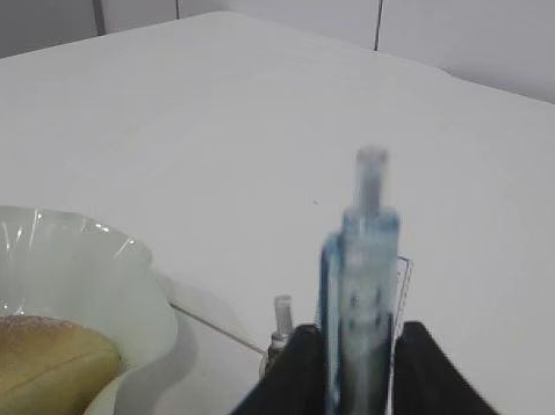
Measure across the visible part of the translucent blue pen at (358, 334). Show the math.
True size: about 1.4 cm
Opposite edges: (323, 332), (391, 336)
Size in the image = sqrt((391 - 323)^2 + (336 - 332)^2) = 68 px
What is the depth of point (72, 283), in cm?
33.1
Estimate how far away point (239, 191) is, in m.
0.495
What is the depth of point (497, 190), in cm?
54.6
